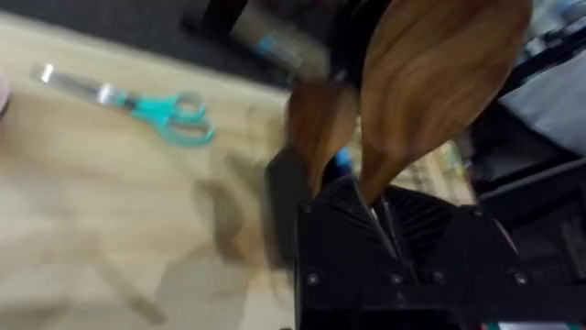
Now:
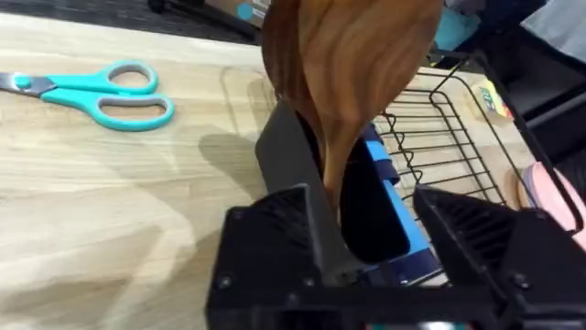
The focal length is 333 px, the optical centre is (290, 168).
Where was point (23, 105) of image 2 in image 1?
[116, 117]
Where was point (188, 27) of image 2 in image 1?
[210, 53]
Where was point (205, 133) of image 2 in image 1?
[231, 153]
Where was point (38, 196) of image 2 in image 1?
[120, 179]
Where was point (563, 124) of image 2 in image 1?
[527, 191]
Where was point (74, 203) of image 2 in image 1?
[141, 187]
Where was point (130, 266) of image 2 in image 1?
[171, 237]
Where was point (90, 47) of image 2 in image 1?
[162, 81]
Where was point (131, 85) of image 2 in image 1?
[186, 112]
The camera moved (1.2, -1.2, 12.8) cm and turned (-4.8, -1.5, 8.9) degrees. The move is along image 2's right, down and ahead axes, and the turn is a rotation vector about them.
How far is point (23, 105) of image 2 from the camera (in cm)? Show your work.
Match in image 1: (116, 117)
Lens distortion: small
Without the rotation = (116, 117) rotated by (4.8, 1.5, -8.9) degrees = (117, 116)
Parallax in x = 117 - 23 = 94 px
Pixels from centre = 117 - 290 = -173 px
Depth = (focal length * move right - pixels from centre * move ahead) / parallax = (333 * 1.2 - (-173) * 12.8) / 94 = (399.6 - (-2214.4)) / 94 = 2614 / 94 = 27.8 cm
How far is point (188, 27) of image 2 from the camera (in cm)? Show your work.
Match in image 1: (210, 53)
Lens distortion: small
Without the rotation = (210, 53) rotated by (4.8, 1.5, -8.9) degrees = (197, 35)
Parallax in x = 197 - 188 = 9 px, too small to triangulate
Depth by eye ≈ 164.0 cm
